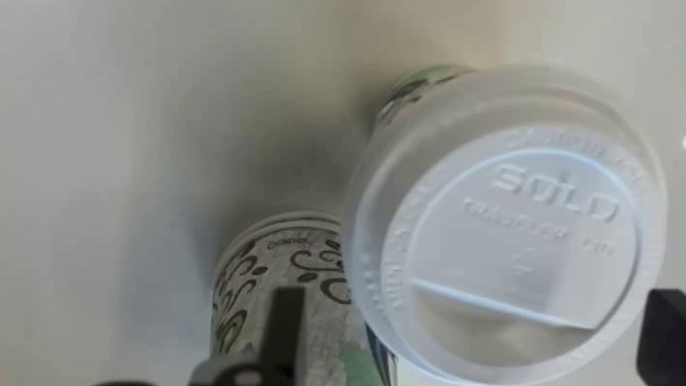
<question>Is the spot at (x=608, y=242) nearer the camera than the spot at (x=186, y=39), or is it the reverse?</question>
<answer>spot at (x=608, y=242)</answer>
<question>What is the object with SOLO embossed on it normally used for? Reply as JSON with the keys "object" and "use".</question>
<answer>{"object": "cup lid", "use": "covering a drink cup to help prevent spills"}</answer>
<question>Report the depth value at the lid seen at (x=506, y=227). Measure in mm. No need to be exact.</question>
<answer>180</answer>
<question>Say which is nearer to the lens: the spot at (x=15, y=375) or the spot at (x=251, y=258).</question>
<answer>spot at (x=251, y=258)</answer>
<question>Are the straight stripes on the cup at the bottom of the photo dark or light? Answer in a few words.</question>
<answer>No stripes; it has dark swirls.</answer>
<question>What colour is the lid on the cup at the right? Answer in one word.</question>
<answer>White</answer>
